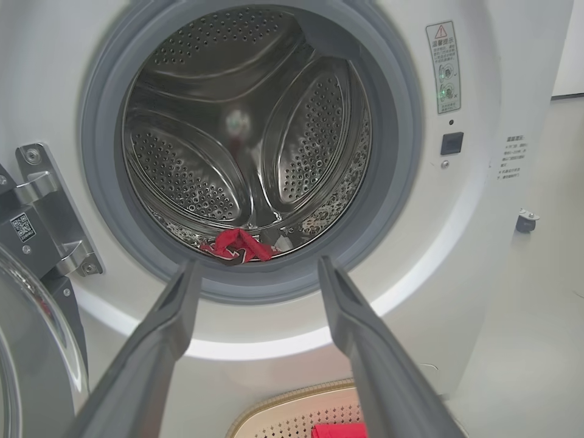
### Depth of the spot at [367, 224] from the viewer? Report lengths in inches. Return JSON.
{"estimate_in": 13.2}

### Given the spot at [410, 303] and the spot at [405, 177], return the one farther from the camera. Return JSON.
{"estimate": "spot at [410, 303]"}

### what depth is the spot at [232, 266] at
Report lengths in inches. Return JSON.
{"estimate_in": 13.5}

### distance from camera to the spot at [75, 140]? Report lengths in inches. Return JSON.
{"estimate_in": 8.8}

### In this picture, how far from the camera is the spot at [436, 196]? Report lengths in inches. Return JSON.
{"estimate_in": 13.0}

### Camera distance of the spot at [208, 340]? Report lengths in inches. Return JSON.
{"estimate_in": 14.1}

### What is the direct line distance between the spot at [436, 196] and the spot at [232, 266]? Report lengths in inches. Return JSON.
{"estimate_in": 9.2}

